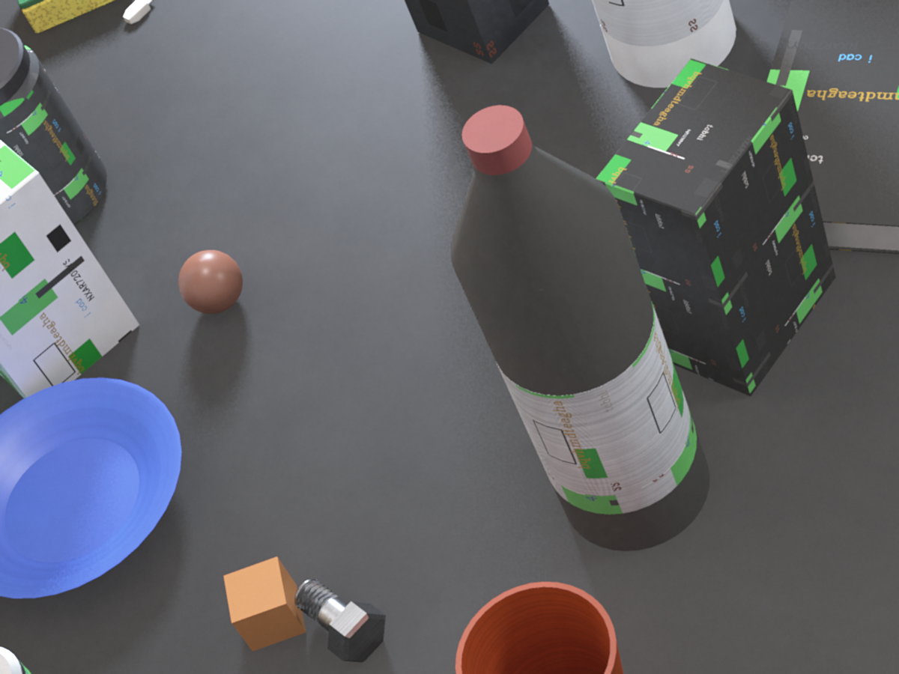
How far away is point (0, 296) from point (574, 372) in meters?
0.440

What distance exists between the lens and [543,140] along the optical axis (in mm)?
1388

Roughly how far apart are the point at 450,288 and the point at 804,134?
0.246m

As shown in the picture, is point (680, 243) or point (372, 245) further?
point (372, 245)

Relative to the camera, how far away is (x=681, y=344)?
47.72 inches

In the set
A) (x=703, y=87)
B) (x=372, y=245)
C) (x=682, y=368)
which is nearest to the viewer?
(x=703, y=87)

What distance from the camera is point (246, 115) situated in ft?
4.891

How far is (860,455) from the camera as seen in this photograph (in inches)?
45.81

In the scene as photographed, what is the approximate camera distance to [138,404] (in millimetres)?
1323

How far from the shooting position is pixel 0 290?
4.262 feet

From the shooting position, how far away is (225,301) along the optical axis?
1.355 meters

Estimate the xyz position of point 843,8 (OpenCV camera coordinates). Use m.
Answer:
(0.259, -0.216, 1.343)

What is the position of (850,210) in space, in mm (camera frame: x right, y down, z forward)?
(243, -77, 1239)

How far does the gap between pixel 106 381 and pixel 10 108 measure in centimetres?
20.1

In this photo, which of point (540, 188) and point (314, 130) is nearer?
point (540, 188)

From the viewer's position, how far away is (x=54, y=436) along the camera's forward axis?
4.405 feet

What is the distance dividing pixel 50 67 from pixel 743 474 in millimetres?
696
